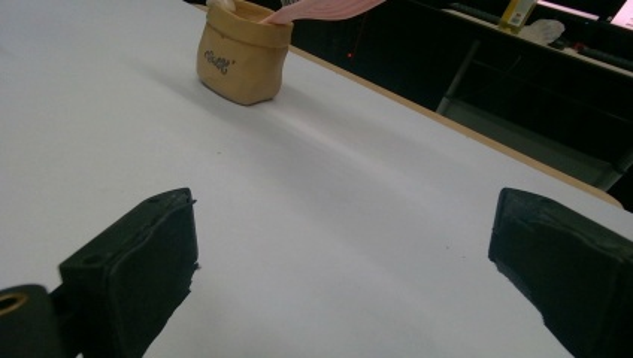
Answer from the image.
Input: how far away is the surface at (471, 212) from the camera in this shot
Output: 26.5 cm.
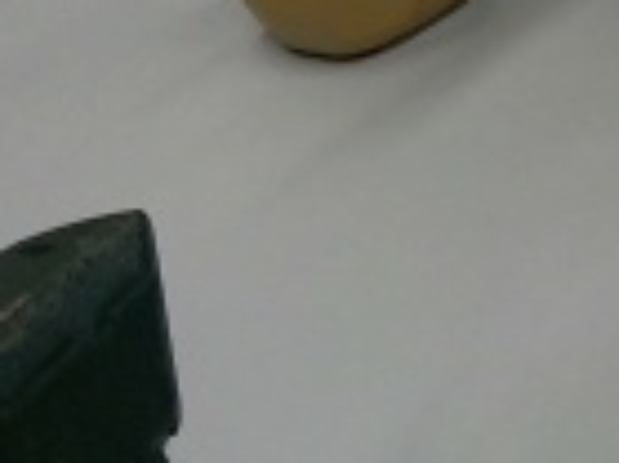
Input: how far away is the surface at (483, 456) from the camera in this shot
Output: 17.6 cm.
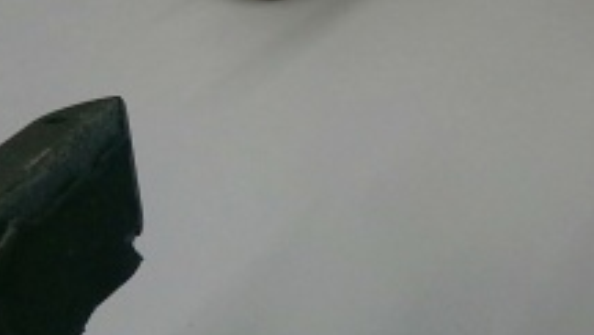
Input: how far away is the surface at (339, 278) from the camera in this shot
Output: 17.3 cm.
